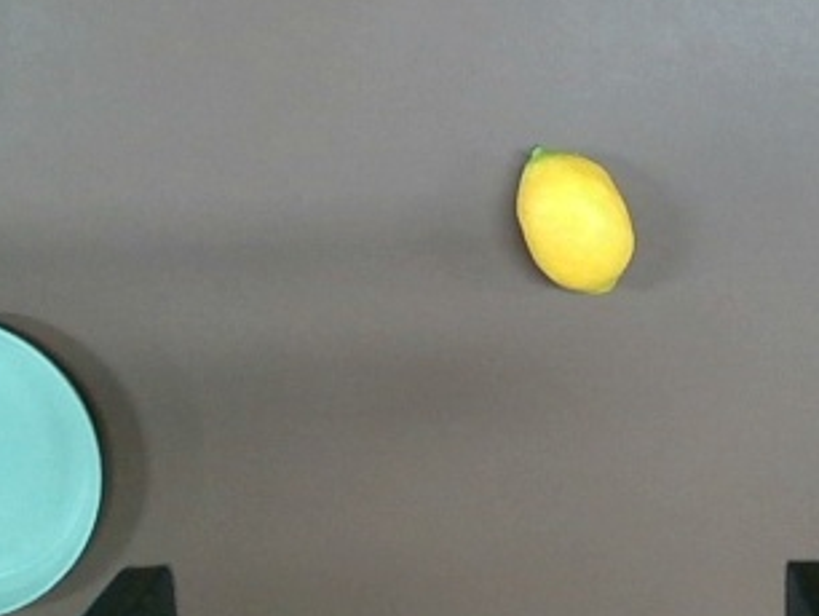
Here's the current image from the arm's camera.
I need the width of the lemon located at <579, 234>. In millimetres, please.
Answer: 62 millimetres
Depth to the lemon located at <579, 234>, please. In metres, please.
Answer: 0.577 metres
